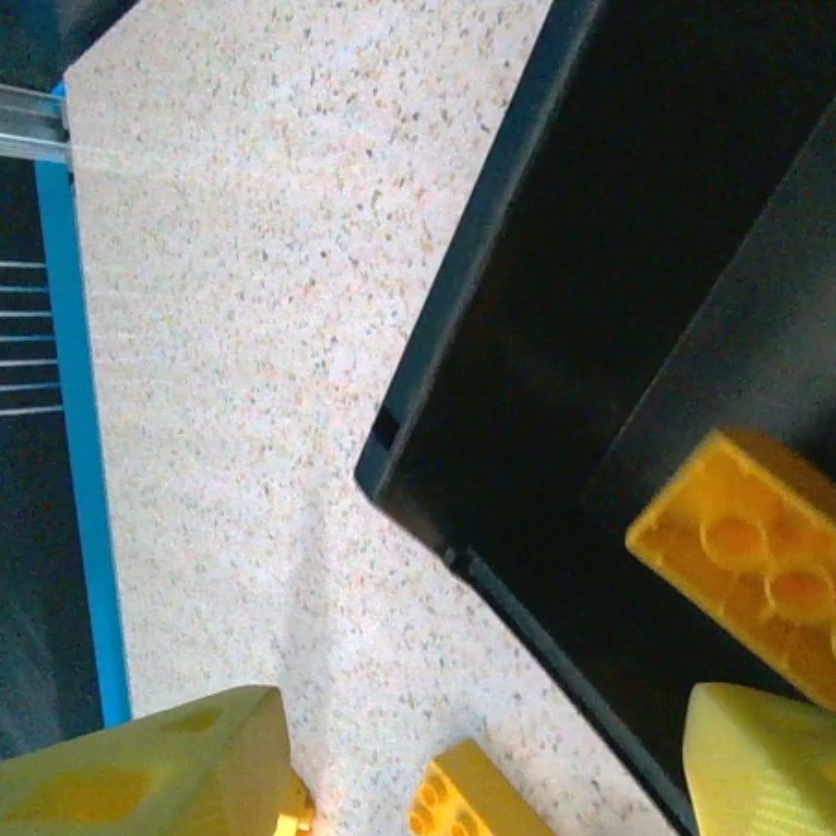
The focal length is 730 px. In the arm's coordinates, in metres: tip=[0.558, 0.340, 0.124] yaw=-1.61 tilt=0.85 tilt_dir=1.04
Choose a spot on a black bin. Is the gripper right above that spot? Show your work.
Black bin: pixel (620, 241)
Going straight down, the gripper lands at: (745, 594)
Offset right in the image ≈ -0.017 m
Offset up in the image ≈ 0.069 m
Image right, in the arm's axes = (cos(yaw), sin(yaw)) = (cos(-1.61), sin(-1.61)) = (-0.039, -0.999)
Image up, in the arm's axes = (-sin(yaw), cos(yaw)) = (0.999, -0.039)
Move = offset right * image right + offset up * image up = -0.017 * (-0.039, -0.999) + 0.069 * (0.999, -0.039) = (0.070, 0.014) m
Target = tip + move = (0.558, 0.340) + (0.070, 0.014) = (0.628, 0.354) m
Length of the move = sqrt(0.070^2 + 0.014^2) = 0.071 m
Lined up (within 0.02 m)? 0.071 >= 0.02, so no
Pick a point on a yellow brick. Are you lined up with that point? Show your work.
Yellow brick: pixel (814, 577)
Going straight down, the gripper lands at: (745, 594)
Offset right in the image ≈ 0.013 m
Offset up in the image ≈ 0.005 m
Image right, in the arm's axes = (cos(yaw), sin(yaw)) = (cos(-1.61), sin(-1.61)) = (-0.039, -0.999)
Image up, in the arm's axes = (-sin(yaw), cos(yaw)) = (0.999, -0.039)
Move = offset right * image right + offset up * image up = 0.013 * (-0.039, -0.999) + 0.005 * (0.999, -0.039) = (0.004, -0.013) m
Target = tip + move = (0.558, 0.340) + (0.004, -0.013) = (0.562, 0.327) m
Length of the move = sqrt(0.004^2 + (-0.013)^2) = 0.014 m
Lined up (within 0.02 m)? 0.014 < 0.02, so yes
